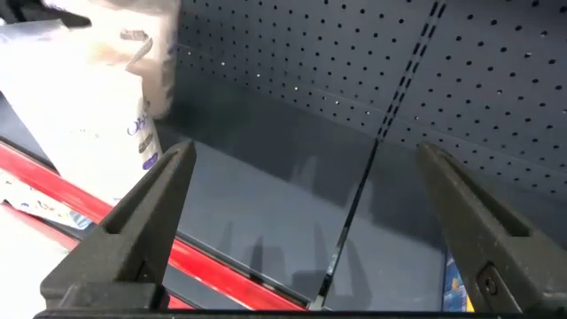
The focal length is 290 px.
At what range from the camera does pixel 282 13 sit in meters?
0.428

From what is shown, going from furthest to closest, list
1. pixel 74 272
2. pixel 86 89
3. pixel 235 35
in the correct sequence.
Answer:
pixel 235 35 > pixel 86 89 > pixel 74 272

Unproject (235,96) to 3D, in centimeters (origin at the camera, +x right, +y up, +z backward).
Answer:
(-9.1, 11.7, -53.6)

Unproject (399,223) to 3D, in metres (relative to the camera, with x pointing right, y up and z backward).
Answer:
(0.151, -0.085, -0.385)

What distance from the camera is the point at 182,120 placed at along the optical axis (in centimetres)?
48.3

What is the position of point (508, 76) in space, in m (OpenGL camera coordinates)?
(0.277, 0.103, -0.361)

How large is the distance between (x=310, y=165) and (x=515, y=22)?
294mm

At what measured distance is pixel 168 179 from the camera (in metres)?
0.100

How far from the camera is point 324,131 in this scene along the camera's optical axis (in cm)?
49.4

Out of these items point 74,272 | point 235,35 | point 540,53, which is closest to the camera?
point 74,272

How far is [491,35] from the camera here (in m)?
0.341

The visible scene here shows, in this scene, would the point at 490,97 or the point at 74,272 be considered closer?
the point at 74,272

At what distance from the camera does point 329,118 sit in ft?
1.691

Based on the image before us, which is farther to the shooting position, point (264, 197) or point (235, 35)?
point (235, 35)

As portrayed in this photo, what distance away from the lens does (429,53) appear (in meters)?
0.381

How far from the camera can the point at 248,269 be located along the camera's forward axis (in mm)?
334

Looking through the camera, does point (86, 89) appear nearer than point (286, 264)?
Yes

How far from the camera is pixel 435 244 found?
1.211 feet

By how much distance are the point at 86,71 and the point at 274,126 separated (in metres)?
0.278

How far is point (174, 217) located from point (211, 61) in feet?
1.644

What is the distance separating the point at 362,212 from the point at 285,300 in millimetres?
154

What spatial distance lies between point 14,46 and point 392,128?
48.3 centimetres

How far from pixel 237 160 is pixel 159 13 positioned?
8.37 inches
